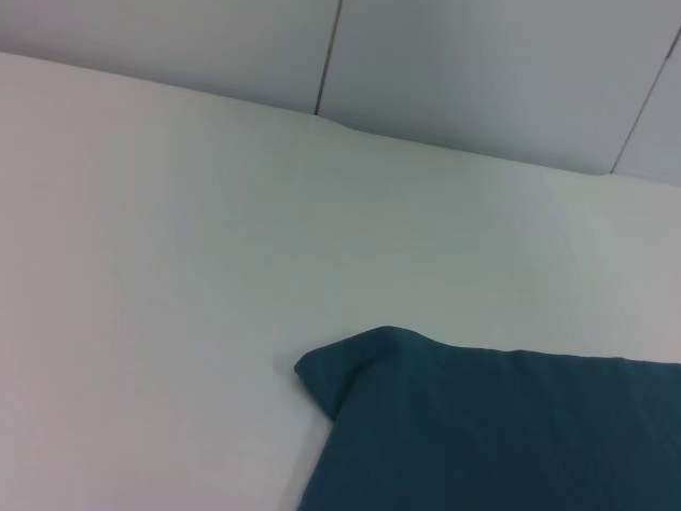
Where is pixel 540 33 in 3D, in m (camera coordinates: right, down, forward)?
(0.216, -0.240, 0.721)

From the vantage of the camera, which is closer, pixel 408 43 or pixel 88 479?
pixel 88 479

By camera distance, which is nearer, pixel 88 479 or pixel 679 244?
pixel 88 479

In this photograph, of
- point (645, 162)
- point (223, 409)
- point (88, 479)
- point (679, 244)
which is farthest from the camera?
point (645, 162)

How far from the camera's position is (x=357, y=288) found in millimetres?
492

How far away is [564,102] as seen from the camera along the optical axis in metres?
0.766

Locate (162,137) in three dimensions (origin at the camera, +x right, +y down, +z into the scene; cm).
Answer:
(-17.0, -11.3, 62.9)

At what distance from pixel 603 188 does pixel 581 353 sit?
360mm

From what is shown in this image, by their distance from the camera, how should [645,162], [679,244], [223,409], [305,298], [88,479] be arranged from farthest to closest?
1. [645,162]
2. [679,244]
3. [305,298]
4. [223,409]
5. [88,479]

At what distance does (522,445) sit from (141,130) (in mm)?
448

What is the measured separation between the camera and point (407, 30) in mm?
711

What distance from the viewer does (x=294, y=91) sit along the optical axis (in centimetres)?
74.4

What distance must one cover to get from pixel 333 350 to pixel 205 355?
0.257ft

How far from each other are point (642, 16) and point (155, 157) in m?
0.534

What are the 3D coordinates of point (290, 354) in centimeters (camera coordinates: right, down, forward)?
(-3.2, 6.2, 41.4)

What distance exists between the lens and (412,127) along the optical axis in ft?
2.540

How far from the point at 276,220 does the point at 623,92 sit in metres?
0.461

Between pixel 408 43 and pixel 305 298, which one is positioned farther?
pixel 408 43

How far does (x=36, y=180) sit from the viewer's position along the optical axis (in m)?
0.515

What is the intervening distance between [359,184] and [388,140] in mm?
136

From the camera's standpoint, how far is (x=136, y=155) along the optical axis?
1.928ft

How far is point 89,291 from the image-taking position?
16.55 inches

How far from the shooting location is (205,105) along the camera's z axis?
2.373 feet
